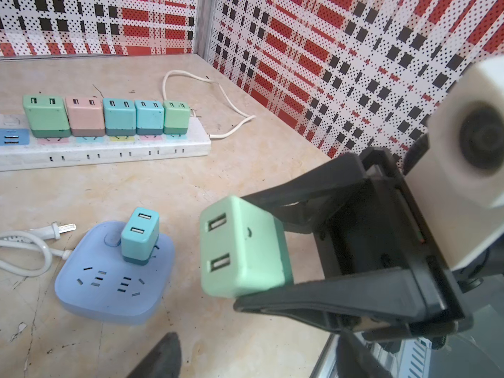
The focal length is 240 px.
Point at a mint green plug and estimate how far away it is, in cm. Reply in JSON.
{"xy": [242, 242], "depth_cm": 10.0}
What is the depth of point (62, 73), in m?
0.472
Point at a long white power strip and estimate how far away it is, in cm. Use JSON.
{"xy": [6, 149], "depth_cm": 29.6}
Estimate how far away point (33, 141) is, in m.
0.316
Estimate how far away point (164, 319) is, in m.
0.265
